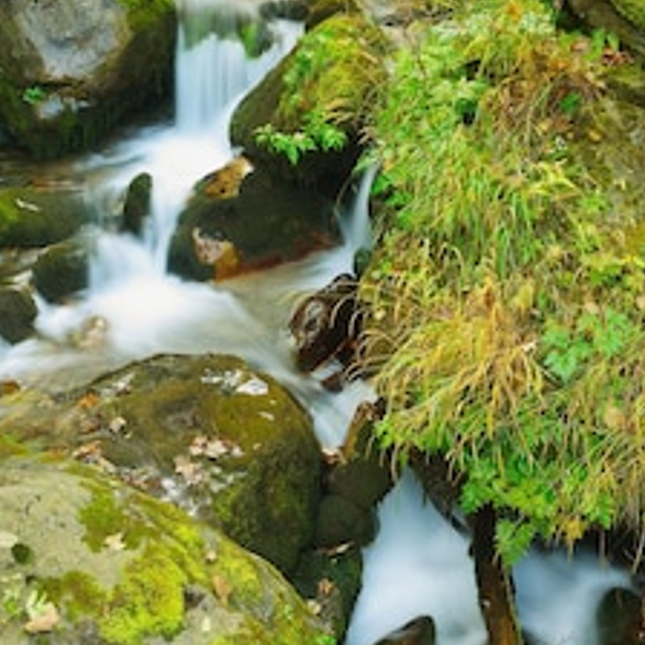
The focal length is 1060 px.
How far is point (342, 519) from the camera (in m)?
5.379
